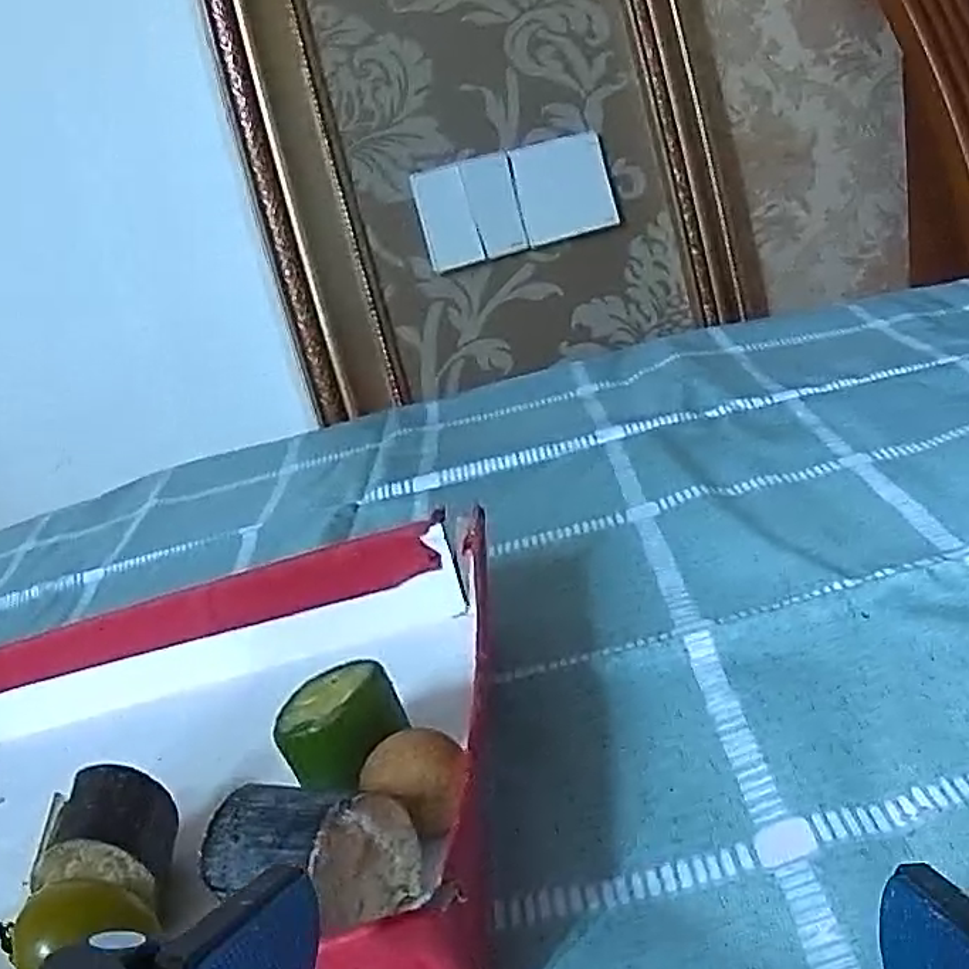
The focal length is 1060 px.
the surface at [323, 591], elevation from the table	1 inch
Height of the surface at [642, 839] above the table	0 inches
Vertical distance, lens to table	6 inches
